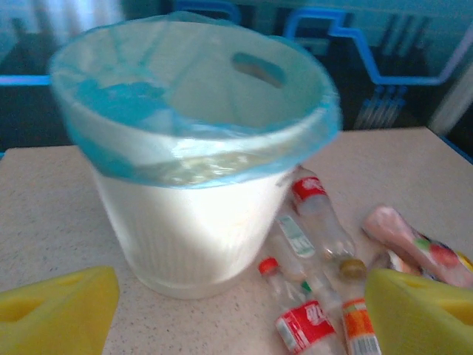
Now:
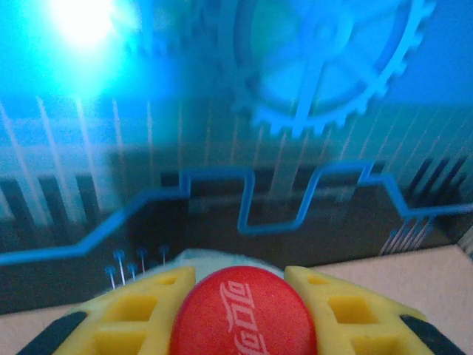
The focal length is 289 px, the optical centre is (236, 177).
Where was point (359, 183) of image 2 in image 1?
[332, 37]
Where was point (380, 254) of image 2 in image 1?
[357, 128]
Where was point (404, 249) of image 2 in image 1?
[379, 125]
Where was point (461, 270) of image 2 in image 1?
[428, 142]
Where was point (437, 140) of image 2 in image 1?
out of view
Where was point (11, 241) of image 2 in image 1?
[40, 62]
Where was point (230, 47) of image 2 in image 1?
out of view
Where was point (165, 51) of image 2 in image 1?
out of view
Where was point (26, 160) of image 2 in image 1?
out of view
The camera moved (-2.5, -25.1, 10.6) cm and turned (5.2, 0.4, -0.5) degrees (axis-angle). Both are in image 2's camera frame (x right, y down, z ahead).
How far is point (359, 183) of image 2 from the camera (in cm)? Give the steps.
In image 1: (332, 37)
Lens distortion: small
Corrected for the turn = (332, 37) rotated by (-5.2, -0.4, 0.5) degrees = (327, 69)
Parallax in y = 69 - 183 = -114 px
Pixels from centre = 69 - 177 = -108 px
Depth = (focal length * move down - pixels from centre * move ahead) / parallax = (289 * (-25.1) - (-108) * 10.6) / (-114) = (-7253.9 - (-1144.8)) / (-114) = -6109.1 / (-114) = 53.6 cm
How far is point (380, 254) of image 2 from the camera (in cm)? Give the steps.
In image 1: (357, 128)
Lens distortion: small
Corrected for the turn = (357, 128) rotated by (-5.2, -0.4, 0.5) degrees = (354, 156)
Parallax in y = 156 - 254 = -98 px
Pixels from centre = 156 - 177 = -21 px
Depth = (focal length * move down - pixels from centre * move ahead) / parallax = (289 * (-25.1) - (-21) * 10.6) / (-98) = (-7253.9 - (-222.6)) / (-98) = -7031.3 / (-98) = 71.7 cm
